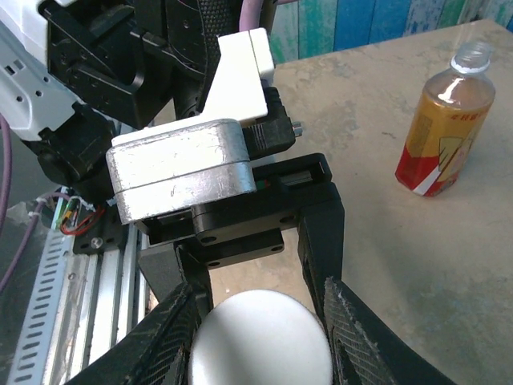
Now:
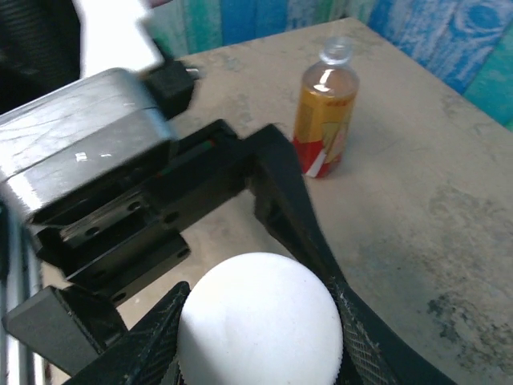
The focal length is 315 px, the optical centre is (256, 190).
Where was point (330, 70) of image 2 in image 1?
[459, 80]
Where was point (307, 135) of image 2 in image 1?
[421, 149]
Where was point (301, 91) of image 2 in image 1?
[421, 101]
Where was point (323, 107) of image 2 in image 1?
[446, 119]
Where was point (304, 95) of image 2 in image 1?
[425, 105]
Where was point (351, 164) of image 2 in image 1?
[469, 185]
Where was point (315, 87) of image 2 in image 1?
[439, 97]
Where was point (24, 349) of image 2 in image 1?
[132, 311]
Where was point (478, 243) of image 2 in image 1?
out of view
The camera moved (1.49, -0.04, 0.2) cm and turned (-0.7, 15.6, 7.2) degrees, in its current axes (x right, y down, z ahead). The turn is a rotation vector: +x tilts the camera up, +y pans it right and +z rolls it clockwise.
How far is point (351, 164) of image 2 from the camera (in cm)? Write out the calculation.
Match in image 1: (469, 185)
Lens distortion: small
With the camera's turn undone = (469, 185) rotated by (0.7, -15.6, -7.2) degrees = (359, 164)
Shift in x = 359 - 351 = 8 px, too small to triangulate
Estimated depth: about 46.3 cm
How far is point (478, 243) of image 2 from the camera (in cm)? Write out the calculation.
Match in image 1: out of view, so can't triangulate
Estimated depth: about 38.9 cm
